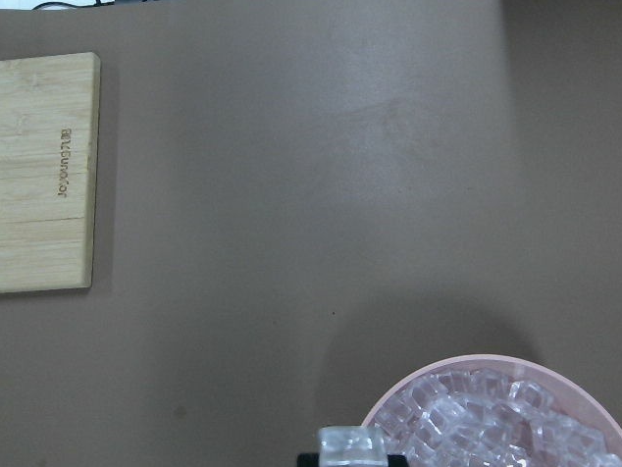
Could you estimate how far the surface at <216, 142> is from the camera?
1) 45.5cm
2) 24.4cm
1

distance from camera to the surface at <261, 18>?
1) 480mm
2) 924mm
1

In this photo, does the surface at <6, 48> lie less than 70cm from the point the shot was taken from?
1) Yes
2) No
1

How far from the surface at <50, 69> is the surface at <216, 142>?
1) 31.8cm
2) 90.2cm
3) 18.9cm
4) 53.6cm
3

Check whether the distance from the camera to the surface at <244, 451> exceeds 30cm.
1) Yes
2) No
1

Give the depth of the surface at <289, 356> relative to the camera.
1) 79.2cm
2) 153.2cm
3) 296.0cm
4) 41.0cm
4

